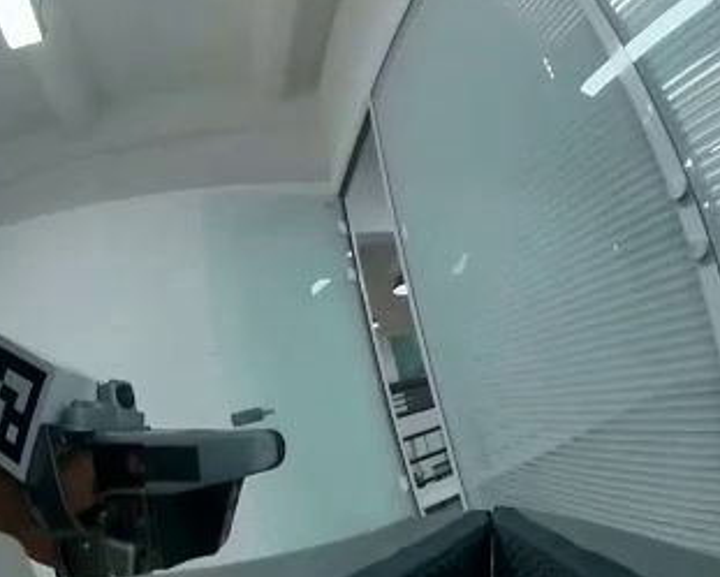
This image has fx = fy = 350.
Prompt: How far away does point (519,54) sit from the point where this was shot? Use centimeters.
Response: 71.2 centimeters

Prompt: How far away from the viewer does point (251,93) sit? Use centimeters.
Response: 292.8 centimeters

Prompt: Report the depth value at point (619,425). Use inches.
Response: 20.6 inches

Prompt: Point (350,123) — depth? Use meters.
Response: 2.109 meters

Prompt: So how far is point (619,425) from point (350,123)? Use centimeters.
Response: 209.9 centimeters

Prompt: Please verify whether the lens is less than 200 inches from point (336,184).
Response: yes

